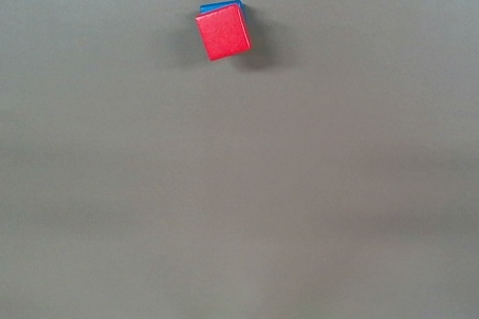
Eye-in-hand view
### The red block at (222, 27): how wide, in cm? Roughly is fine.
5 cm

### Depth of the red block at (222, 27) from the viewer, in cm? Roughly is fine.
45 cm

